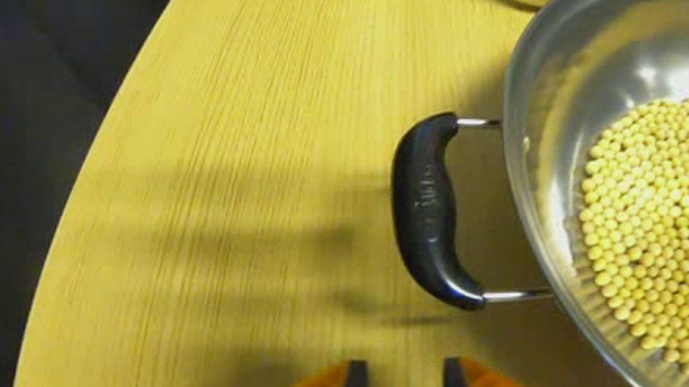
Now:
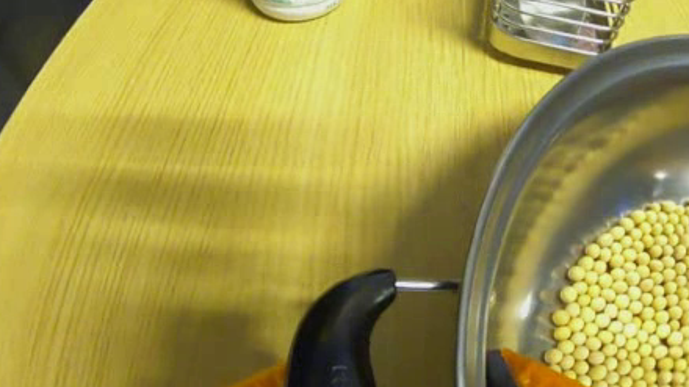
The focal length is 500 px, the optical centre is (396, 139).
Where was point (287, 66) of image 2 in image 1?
[351, 29]
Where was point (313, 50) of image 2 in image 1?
[371, 16]
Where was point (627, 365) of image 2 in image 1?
[648, 223]
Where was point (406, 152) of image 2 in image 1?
[456, 82]
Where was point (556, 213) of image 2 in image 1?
[568, 106]
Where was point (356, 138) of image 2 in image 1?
[415, 75]
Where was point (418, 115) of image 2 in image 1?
[462, 55]
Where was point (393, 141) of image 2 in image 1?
[445, 75]
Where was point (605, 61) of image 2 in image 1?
out of view
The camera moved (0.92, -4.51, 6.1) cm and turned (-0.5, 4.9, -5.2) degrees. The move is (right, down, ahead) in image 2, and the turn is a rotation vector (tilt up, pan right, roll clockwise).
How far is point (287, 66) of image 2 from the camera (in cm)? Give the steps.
Match in image 1: (351, 29)
Lens distortion: too large to triangulate
Estimated depth ≈ 25.9 cm
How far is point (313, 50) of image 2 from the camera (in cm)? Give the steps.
Match in image 1: (371, 16)
Lens distortion: too large to triangulate
Estimated depth ≈ 27.0 cm
